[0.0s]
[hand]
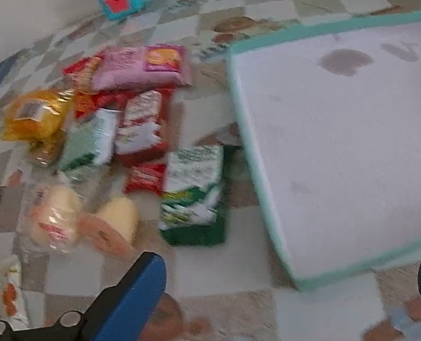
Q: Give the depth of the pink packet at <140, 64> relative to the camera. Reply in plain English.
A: Roughly 29.3 cm.
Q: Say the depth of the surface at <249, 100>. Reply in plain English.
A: About 26.7 cm from the camera.
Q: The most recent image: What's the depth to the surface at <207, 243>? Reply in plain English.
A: Approximately 19.9 cm.
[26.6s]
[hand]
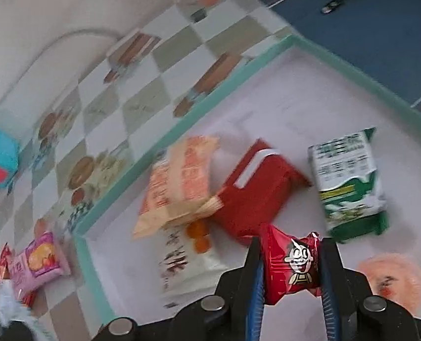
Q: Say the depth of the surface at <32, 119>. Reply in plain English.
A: The camera is 48.8 cm from the surface at <32, 119>.
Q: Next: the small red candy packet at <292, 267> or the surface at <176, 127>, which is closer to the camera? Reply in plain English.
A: Going with the small red candy packet at <292, 267>.
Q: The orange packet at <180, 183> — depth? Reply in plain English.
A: Estimated at 20.3 cm.
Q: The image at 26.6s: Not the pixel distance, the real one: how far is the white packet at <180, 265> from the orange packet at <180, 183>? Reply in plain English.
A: Straight line: 6.3 cm.
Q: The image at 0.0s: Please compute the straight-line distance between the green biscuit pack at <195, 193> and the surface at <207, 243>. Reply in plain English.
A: Around 3.4 cm, point to point.
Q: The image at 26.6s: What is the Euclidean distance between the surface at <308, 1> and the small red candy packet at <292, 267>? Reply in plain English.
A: Just about 32.2 cm.
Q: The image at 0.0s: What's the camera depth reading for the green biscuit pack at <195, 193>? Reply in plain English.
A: 20.3 cm from the camera.
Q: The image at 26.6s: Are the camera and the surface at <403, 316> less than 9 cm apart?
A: yes
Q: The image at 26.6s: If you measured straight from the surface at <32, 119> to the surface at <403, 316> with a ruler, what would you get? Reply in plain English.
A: It comes to 58.8 cm.
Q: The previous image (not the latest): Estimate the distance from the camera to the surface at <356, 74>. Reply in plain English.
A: Estimated at 25.1 cm.
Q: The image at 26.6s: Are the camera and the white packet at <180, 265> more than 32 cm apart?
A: no
